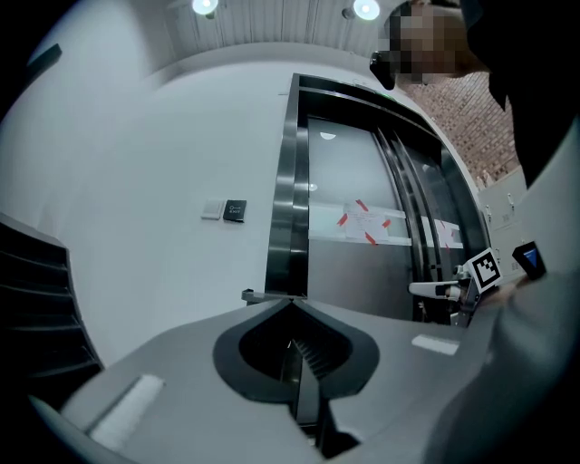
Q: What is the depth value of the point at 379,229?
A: approximately 74.6 centimeters
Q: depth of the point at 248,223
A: approximately 51.9 centimeters
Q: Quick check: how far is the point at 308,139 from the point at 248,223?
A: approximately 88.4 centimeters
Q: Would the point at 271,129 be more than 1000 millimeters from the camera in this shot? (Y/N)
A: N
